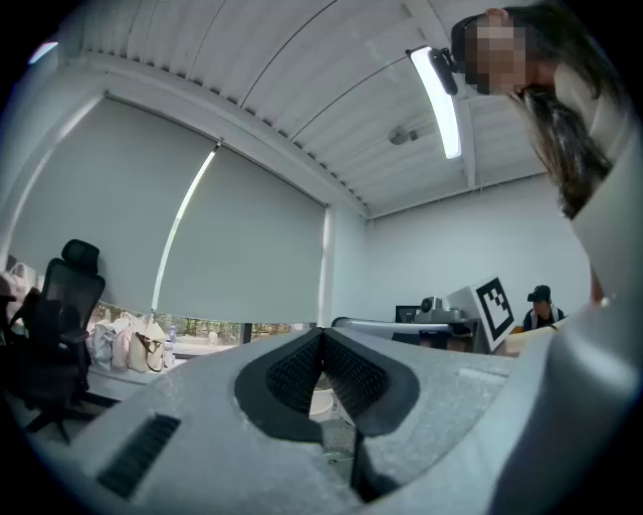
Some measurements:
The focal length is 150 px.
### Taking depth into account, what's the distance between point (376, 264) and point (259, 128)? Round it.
Best guess: 274 centimetres.

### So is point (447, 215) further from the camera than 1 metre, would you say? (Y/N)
Y

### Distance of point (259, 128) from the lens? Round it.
It's 138 centimetres away.

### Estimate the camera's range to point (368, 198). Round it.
About 273 centimetres.

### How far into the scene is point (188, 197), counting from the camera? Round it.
The camera is 108 centimetres from point (188, 197).

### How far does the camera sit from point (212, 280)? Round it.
Its depth is about 116 centimetres.

